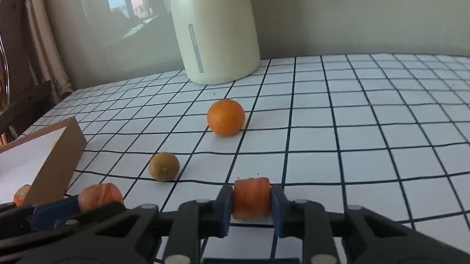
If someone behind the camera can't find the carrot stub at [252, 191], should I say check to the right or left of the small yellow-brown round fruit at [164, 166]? Right
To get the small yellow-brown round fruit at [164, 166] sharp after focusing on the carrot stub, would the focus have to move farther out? Yes
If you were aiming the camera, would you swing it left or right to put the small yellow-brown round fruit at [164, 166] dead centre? Left
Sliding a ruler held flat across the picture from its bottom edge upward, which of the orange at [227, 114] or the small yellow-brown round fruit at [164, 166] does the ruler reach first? The small yellow-brown round fruit
